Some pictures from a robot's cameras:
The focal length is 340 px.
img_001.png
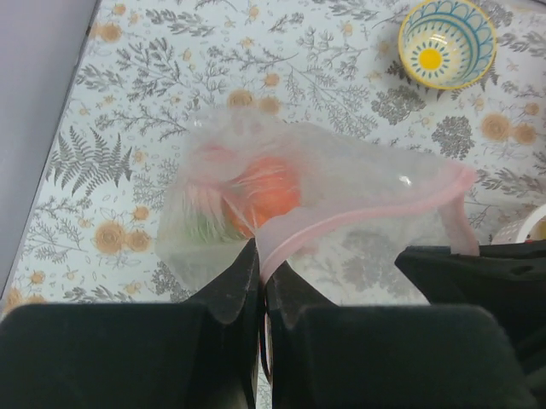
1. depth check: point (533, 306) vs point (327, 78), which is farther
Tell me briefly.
That would be point (327, 78).
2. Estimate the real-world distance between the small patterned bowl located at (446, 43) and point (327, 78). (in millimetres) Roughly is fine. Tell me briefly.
Best guess: 169 mm.
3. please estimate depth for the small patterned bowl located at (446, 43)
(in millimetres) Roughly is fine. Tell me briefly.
Looks like 456 mm.
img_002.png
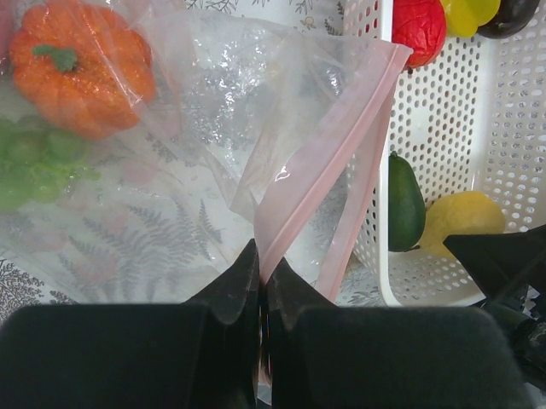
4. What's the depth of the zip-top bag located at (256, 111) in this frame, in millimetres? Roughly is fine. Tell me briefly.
It's about 299 mm away.
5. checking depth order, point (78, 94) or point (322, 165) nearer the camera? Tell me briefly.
point (322, 165)
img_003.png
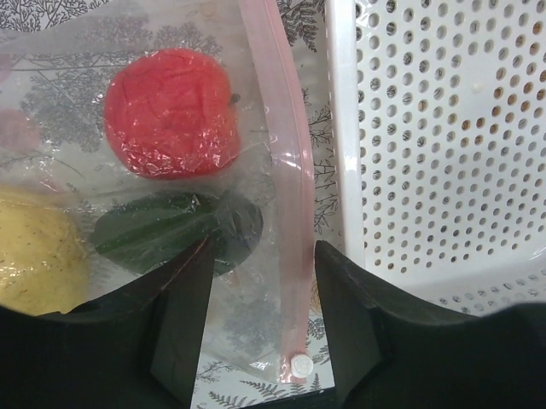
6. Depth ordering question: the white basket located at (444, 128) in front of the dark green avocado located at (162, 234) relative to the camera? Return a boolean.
false
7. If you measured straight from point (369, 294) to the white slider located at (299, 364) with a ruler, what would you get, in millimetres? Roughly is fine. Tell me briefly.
The distance is about 145 mm.
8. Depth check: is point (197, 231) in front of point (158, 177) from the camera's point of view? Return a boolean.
false
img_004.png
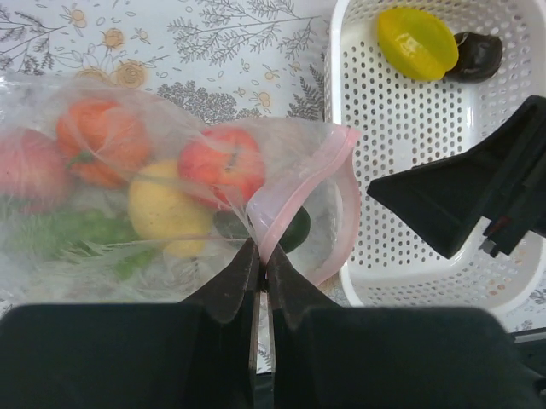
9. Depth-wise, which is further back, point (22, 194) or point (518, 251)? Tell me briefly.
Point (518, 251) is further away.
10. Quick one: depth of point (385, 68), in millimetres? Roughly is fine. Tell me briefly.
Approximately 389 mm.
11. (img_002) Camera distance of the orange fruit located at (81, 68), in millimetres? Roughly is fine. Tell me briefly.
Maybe 229 mm.
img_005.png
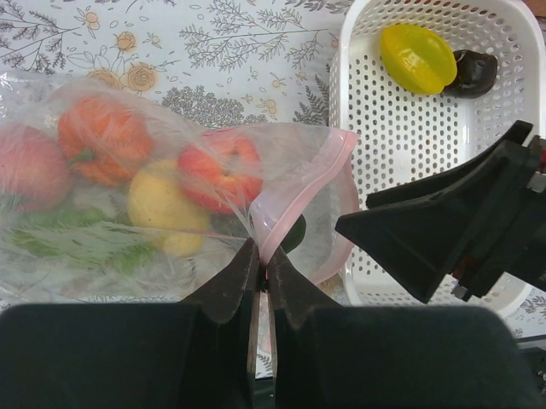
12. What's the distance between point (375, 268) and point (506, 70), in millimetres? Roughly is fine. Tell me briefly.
About 277 mm, straight-line.
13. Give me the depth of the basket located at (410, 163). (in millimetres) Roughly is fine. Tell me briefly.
Roughly 419 mm from the viewpoint.
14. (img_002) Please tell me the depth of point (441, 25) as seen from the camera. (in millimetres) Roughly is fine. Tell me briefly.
It's about 261 mm away.
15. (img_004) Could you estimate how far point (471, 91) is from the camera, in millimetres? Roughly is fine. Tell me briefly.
Depth: 410 mm.
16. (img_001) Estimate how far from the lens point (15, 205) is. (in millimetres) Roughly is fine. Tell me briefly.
480 mm from the camera.
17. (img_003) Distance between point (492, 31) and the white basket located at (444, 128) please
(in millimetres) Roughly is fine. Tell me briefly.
Estimated: 62 mm.
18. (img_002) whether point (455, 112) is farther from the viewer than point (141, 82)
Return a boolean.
true
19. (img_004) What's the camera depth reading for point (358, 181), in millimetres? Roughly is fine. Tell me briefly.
It's roughly 395 mm from the lens.
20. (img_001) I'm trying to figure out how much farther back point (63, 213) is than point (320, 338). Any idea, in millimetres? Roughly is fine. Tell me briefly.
by 445 mm
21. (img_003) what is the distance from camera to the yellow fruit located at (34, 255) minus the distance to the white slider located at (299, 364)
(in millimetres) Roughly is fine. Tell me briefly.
I'd say -47 mm.
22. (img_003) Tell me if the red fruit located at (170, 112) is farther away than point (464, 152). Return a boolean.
false
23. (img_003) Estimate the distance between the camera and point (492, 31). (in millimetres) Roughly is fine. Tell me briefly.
Looks like 204 mm.
